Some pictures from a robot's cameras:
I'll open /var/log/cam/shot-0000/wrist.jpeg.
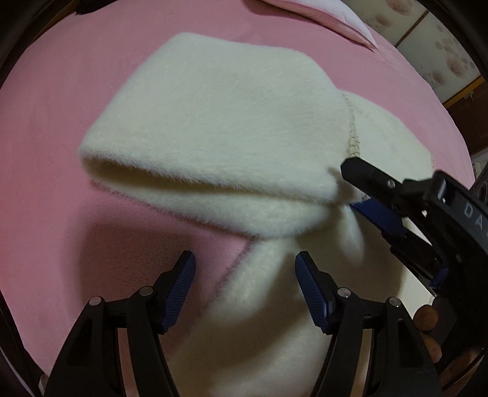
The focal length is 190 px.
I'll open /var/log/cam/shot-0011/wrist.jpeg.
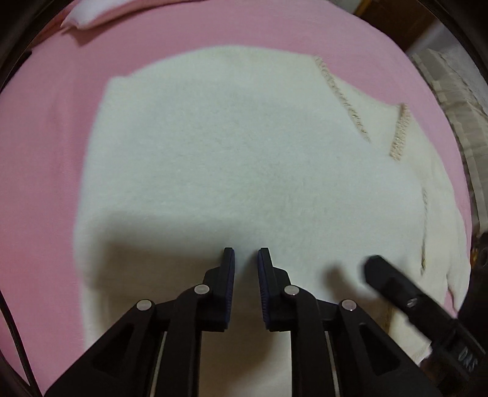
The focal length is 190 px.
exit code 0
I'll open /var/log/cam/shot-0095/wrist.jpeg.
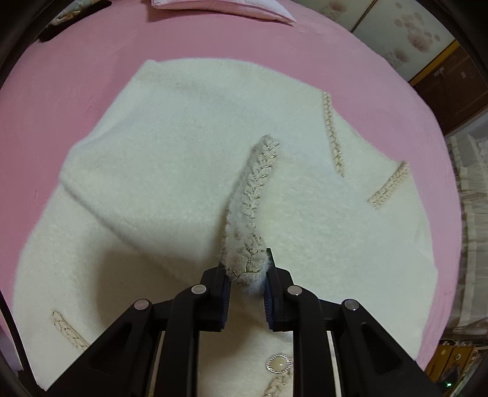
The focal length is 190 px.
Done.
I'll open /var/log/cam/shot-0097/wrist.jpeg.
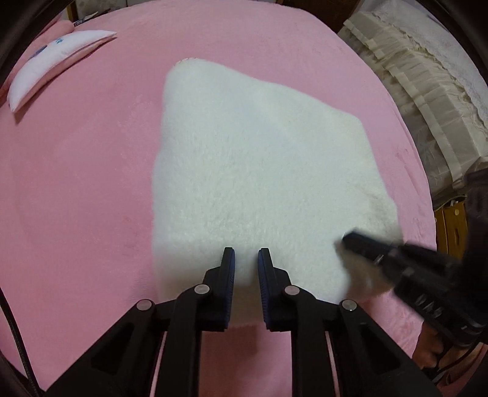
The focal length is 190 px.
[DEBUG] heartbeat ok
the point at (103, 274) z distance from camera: 0.150 metres
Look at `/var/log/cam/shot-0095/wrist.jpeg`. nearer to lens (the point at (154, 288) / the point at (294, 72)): the point at (154, 288)
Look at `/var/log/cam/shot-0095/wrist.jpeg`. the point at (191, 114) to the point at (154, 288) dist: 0.168 metres
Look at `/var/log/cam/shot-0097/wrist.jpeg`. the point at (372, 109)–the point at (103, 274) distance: 0.577 metres
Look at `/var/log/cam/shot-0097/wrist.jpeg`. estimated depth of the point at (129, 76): 0.234 metres
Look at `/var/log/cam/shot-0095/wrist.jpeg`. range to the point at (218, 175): 0.157 metres
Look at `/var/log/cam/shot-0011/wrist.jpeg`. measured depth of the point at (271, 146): 0.168 metres
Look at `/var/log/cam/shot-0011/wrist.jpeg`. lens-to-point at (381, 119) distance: 0.219 metres
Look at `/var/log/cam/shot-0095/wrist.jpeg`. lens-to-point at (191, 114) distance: 0.174 metres
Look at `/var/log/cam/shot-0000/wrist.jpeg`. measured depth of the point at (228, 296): 0.128 metres
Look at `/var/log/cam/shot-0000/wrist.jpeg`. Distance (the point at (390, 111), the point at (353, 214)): 0.283 metres
